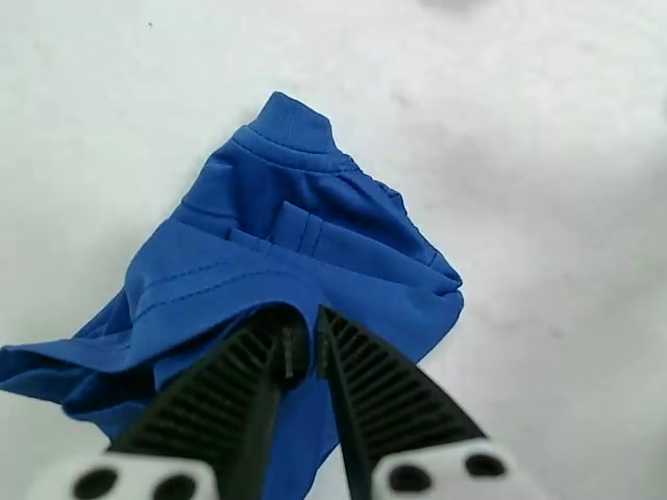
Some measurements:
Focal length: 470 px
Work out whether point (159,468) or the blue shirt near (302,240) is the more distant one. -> the blue shirt near (302,240)
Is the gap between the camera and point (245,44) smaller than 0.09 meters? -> no
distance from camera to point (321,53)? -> about 0.198 meters
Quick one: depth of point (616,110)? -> about 0.194 meters
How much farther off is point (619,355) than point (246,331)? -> about 0.103 meters
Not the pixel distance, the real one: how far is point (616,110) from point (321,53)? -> about 0.124 meters
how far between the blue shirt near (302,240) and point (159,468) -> about 0.122 meters
